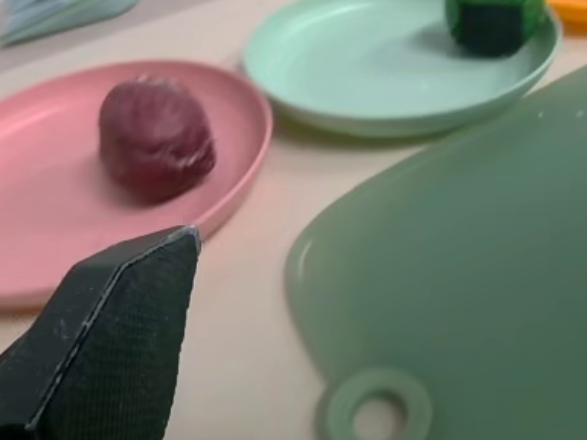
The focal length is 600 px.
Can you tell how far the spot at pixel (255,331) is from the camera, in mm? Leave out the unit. 234
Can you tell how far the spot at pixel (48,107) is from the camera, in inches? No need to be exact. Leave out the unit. 15
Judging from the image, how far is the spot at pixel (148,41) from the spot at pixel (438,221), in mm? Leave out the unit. 320
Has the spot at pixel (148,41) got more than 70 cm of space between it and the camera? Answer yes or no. No.
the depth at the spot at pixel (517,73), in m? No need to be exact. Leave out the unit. 0.34
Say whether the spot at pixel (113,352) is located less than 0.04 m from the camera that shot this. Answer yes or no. No.
